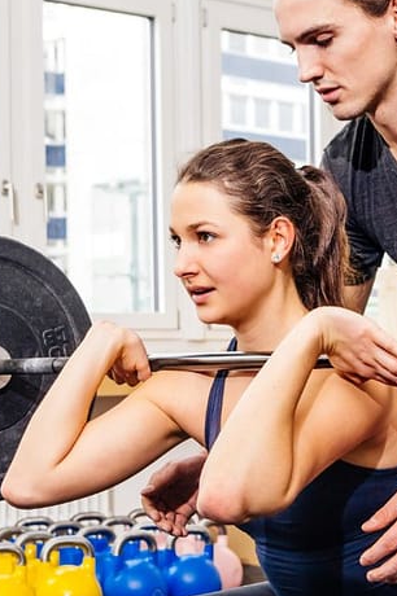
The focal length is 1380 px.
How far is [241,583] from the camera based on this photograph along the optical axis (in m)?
4.15

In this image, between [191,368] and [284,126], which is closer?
[191,368]

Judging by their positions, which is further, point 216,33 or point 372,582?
point 216,33

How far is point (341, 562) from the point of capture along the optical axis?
158cm

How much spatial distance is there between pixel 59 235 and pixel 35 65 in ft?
1.89

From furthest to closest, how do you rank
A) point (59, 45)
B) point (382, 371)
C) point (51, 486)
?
point (59, 45)
point (51, 486)
point (382, 371)

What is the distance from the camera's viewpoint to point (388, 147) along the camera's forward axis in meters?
1.90

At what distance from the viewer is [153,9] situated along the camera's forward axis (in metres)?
5.06

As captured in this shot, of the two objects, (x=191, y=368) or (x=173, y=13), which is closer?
(x=191, y=368)

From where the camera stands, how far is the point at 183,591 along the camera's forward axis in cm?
384

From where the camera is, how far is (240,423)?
57.5 inches

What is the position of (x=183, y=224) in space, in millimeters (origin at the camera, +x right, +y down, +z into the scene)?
(-17, -86, 1641)

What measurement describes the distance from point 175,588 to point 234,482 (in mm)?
2500

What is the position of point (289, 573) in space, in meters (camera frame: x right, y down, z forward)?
(0.11, 0.33, 1.61)

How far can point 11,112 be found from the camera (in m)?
4.74

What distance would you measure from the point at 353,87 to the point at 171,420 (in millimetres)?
489

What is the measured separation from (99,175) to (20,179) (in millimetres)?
349

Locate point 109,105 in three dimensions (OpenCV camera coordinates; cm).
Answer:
(-32, -69, 505)

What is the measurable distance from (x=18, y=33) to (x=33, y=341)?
2.74 metres

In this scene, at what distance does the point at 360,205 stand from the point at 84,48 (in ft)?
10.5

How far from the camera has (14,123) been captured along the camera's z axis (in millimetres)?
4741

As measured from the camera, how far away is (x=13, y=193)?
4701mm

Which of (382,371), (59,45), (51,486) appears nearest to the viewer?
(382,371)
